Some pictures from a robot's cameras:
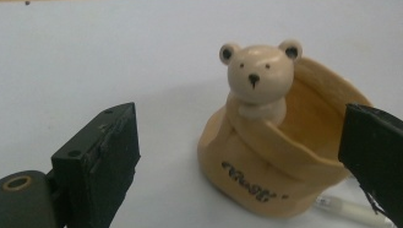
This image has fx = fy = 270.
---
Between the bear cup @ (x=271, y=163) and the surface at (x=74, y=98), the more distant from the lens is the surface at (x=74, y=98).
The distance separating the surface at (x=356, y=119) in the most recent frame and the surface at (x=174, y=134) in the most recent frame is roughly 13 cm.
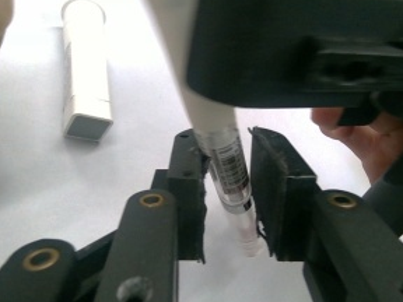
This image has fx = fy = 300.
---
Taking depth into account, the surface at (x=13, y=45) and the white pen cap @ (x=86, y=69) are 5 cm apart.
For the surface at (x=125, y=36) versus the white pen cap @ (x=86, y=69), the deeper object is the surface at (x=125, y=36).
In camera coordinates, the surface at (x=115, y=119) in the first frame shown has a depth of 8 cm.
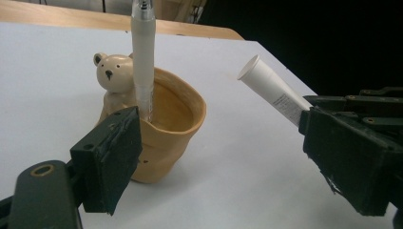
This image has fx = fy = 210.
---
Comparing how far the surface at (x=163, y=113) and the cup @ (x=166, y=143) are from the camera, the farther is the surface at (x=163, y=113).
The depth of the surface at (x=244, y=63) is 46 cm.
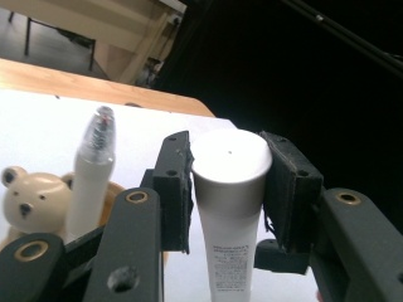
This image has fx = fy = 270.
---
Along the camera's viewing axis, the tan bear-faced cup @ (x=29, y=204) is 11 cm out.
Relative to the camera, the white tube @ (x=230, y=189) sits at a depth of 9 cm.
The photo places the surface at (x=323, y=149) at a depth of 110 cm.
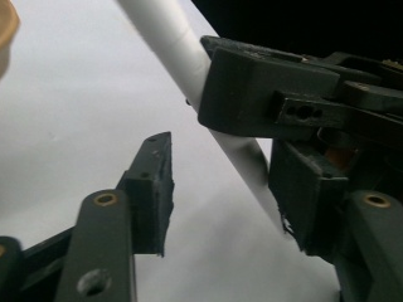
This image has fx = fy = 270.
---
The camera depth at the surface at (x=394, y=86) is 12 cm.
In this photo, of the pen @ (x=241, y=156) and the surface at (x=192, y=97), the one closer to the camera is the surface at (x=192, y=97).
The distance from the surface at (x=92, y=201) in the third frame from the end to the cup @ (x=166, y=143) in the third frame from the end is 8 cm.
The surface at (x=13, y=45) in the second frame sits 16 cm from the camera.
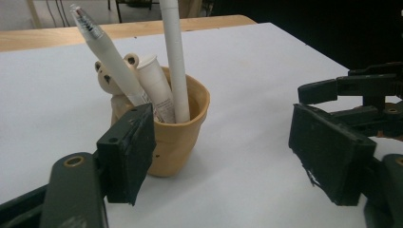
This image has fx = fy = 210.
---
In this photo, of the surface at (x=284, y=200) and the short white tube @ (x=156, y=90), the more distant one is the surface at (x=284, y=200).
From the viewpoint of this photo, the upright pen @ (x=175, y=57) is 16 cm away.
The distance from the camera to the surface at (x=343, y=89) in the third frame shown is 98 cm.
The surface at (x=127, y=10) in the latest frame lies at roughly 201 cm from the camera.
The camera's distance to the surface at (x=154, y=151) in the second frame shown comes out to 18 cm.
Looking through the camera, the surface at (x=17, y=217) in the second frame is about 12 cm away.
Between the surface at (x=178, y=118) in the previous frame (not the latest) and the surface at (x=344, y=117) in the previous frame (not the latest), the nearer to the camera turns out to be the surface at (x=344, y=117) in the previous frame (not the latest).
